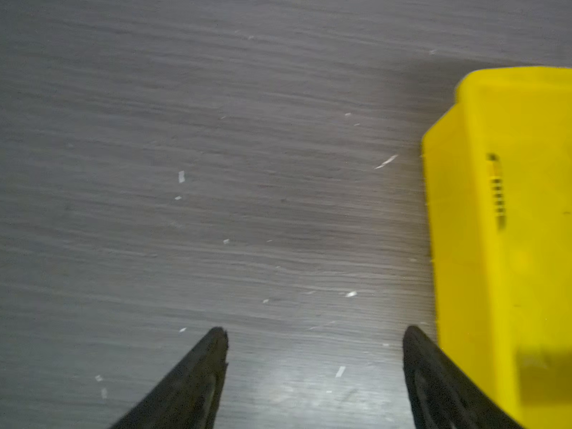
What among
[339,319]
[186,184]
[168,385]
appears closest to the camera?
[168,385]

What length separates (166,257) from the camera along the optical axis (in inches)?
8.40

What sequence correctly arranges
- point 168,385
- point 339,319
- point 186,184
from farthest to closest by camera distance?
point 186,184, point 339,319, point 168,385

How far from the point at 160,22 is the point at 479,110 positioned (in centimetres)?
29.6

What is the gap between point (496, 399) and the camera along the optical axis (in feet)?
0.412

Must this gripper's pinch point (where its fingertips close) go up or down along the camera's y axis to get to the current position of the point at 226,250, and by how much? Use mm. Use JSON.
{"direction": "up", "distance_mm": 20}

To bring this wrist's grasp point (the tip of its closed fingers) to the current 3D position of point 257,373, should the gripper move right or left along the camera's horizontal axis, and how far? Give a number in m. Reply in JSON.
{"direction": "left", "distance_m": 0.030}

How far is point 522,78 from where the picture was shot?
146 millimetres

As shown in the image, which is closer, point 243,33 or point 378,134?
point 378,134

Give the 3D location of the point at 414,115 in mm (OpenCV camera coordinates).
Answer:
(125, -90, 221)

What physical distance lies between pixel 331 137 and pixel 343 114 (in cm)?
2.5

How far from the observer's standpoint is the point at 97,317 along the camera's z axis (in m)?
0.209

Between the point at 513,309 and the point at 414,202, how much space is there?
0.390ft

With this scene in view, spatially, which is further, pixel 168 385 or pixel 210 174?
pixel 210 174

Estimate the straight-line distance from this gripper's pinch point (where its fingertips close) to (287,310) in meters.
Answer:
0.111

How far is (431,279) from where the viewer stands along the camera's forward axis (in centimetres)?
20.1

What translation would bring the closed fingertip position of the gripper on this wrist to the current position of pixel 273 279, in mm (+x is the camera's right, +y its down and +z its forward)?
(-17, 3, 112)

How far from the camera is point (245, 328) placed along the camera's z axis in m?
0.203

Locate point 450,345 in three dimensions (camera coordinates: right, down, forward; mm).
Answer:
(127, 94, 175)

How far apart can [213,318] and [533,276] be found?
27.9 cm

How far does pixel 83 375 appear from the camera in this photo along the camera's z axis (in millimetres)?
204

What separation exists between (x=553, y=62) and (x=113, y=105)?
1.460 ft

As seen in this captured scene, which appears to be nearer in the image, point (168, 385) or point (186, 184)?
point (168, 385)

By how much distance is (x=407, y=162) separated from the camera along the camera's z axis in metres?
0.215

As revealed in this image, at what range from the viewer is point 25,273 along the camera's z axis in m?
0.217

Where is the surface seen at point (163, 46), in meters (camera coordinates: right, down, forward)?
(-0.118, -0.153, 0.242)

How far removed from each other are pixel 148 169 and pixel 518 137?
13.65 inches
